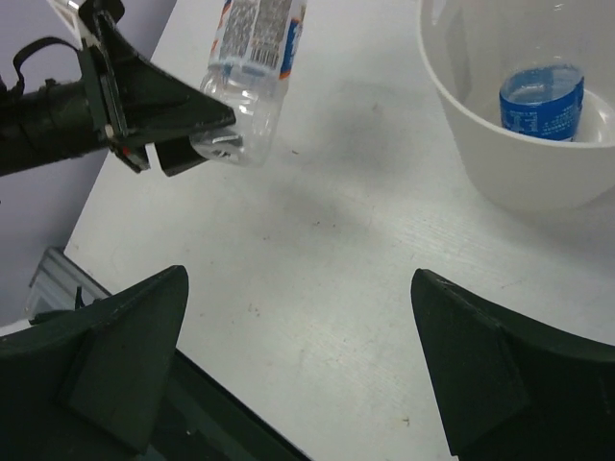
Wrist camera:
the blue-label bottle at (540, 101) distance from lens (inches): 12.8
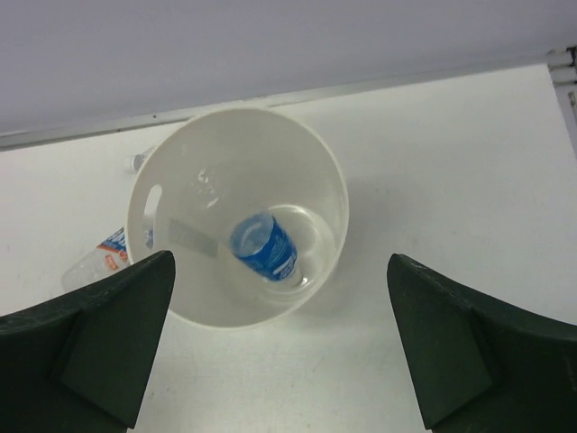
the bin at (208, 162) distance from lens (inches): 14.3
